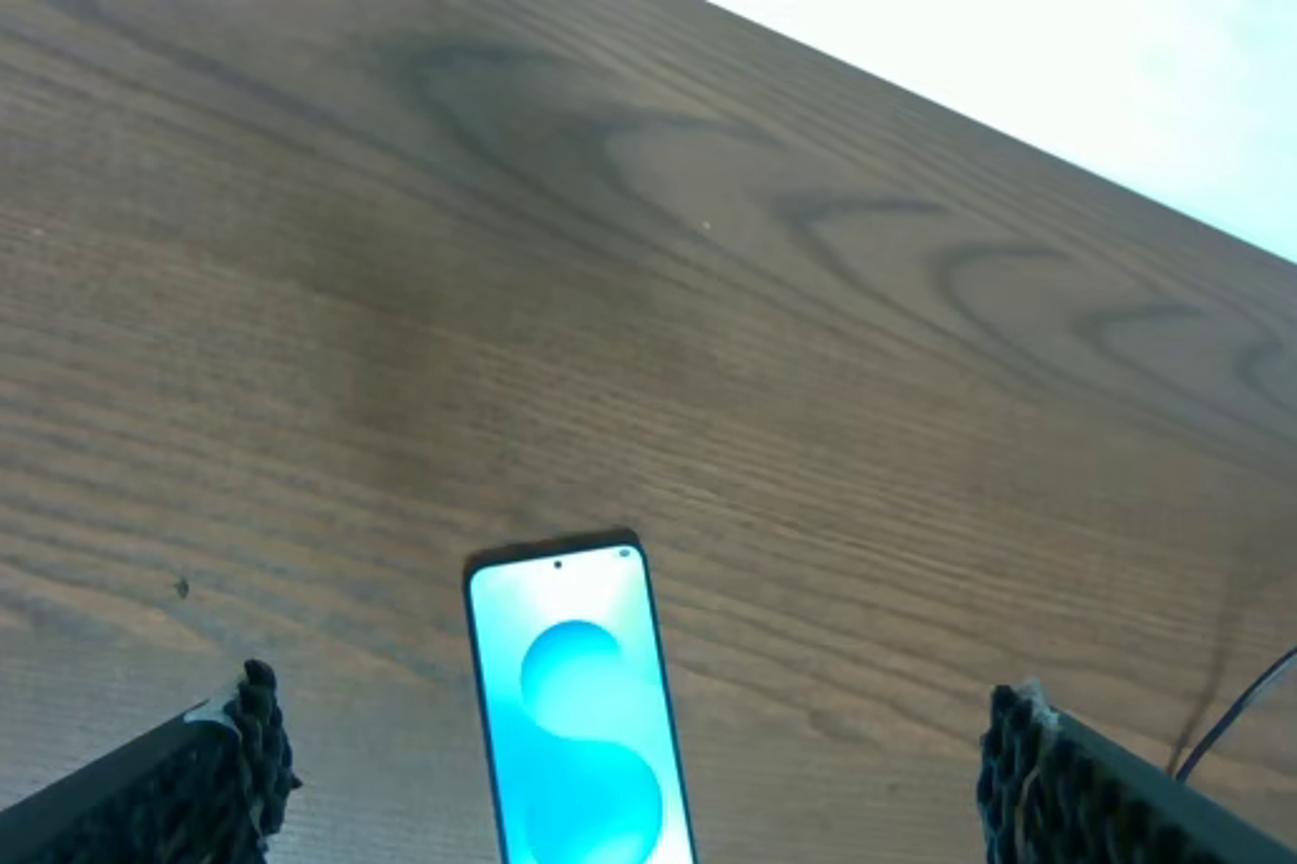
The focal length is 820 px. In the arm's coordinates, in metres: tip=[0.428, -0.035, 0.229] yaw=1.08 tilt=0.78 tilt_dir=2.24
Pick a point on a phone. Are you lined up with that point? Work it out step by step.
Phone: pixel (590, 792)
Where the gripper would land if lowered straight down: (409, 681)
Error right in the image ~ 0.070 m
Error up in the image ~ -0.041 m
Image right, in the arm's axes = (cos(yaw), sin(yaw)) = (cos(1.08), sin(1.08)) = (0.471, 0.882)
Image up, in the arm's axes = (-sin(yaw), cos(yaw)) = (-0.882, 0.471)
Move = error right * image right + error up * image up = 0.070 * (0.471, 0.882) + (-0.041) * (-0.882, 0.471) = (0.069, 0.042) m
Goal = tip + move = (0.428, -0.035) + (0.069, 0.042) = (0.497, 0.007) m
Distance to move = sqrt(0.069**2 + 0.042**2) = 0.081 m
Lined up (within 0.02 m)? 0.081 >= 0.02, so no
